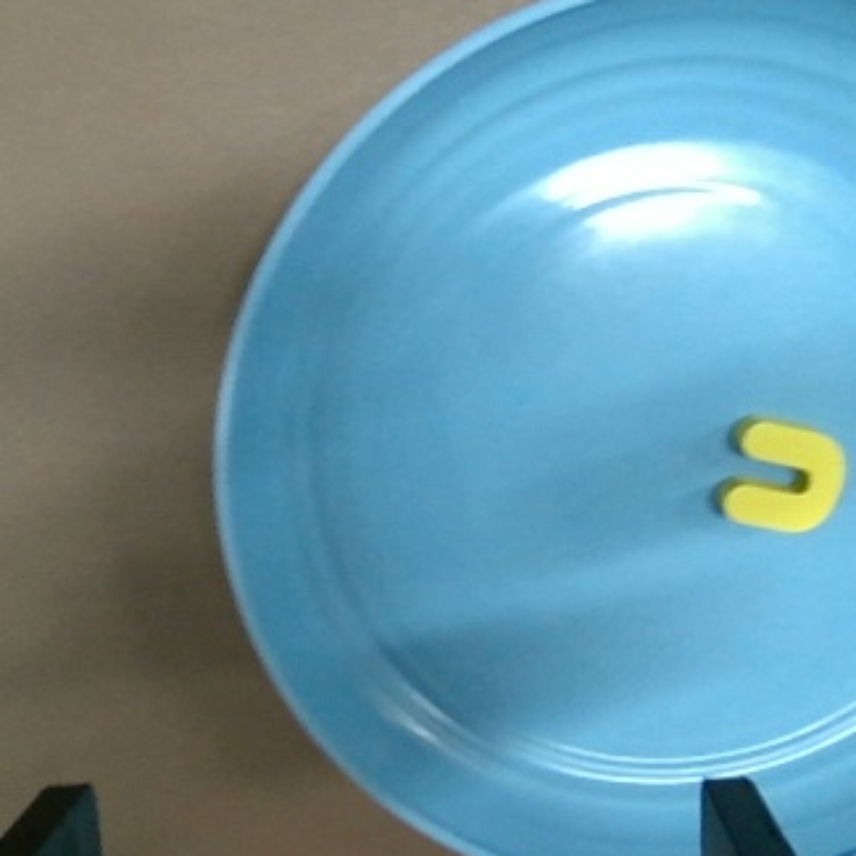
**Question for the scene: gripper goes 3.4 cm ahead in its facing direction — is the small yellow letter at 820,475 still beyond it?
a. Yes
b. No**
a

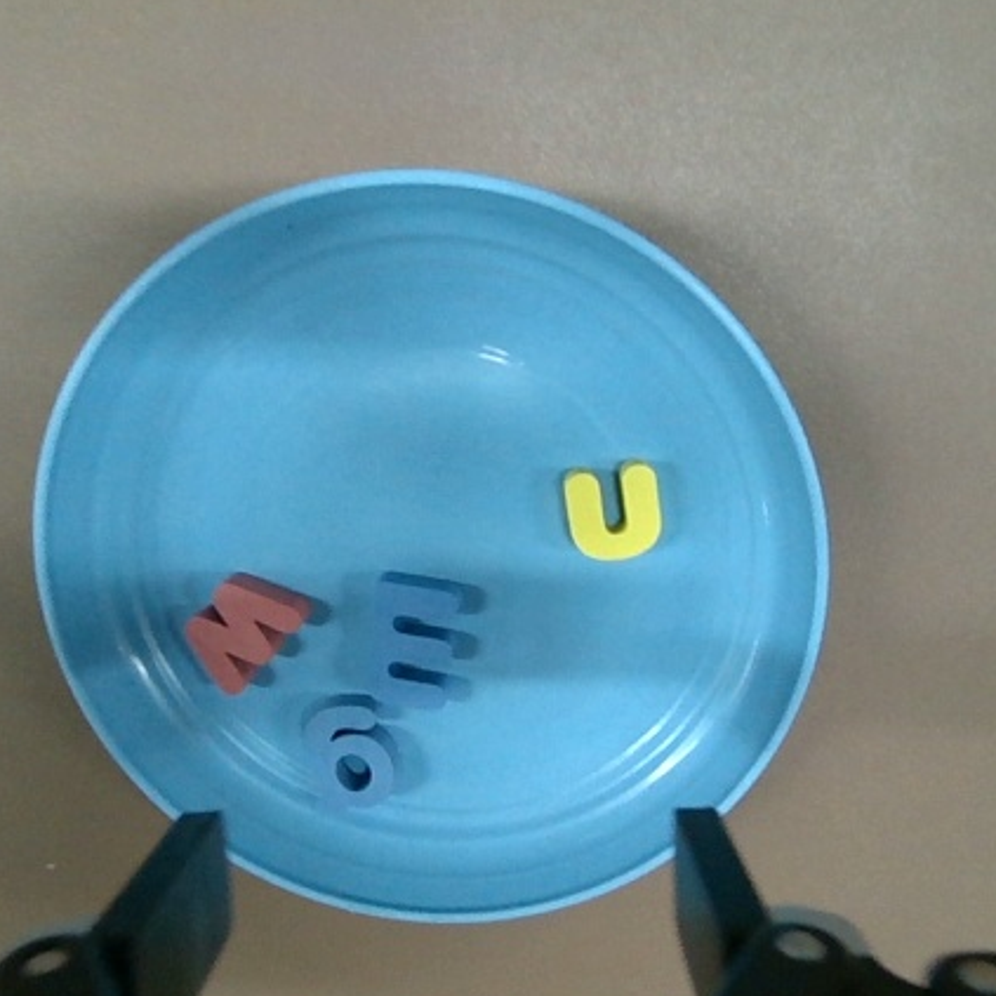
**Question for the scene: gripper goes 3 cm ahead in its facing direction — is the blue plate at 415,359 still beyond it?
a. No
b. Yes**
b

